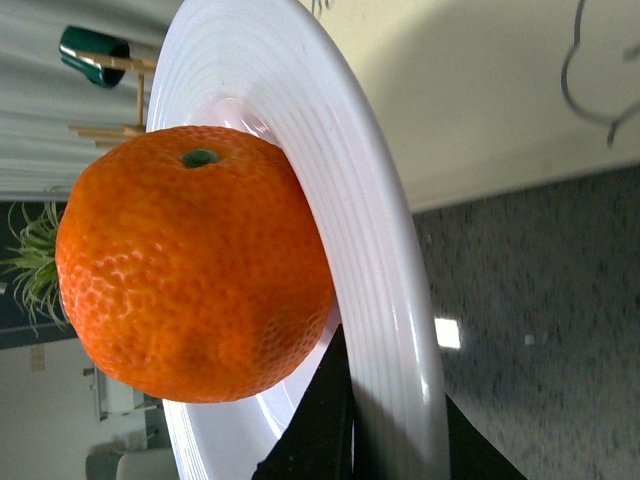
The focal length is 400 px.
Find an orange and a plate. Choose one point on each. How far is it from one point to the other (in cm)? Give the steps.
Orange: pixel (189, 265), depth ≈ 7.9 cm
Plate: pixel (375, 259), depth ≈ 6.2 cm
Gap in the image plane ≈ 3.5 cm
Depth gap = 7.9 - 6.2 = 1.7 cm
Straight-line distance = sqrt(gap in the image plane^2 + depth gap^2) = sqrt(3.5^2 + 1.7^2) = 3.9 cm
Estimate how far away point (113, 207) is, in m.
0.081
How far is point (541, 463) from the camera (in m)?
0.190
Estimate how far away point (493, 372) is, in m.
0.210
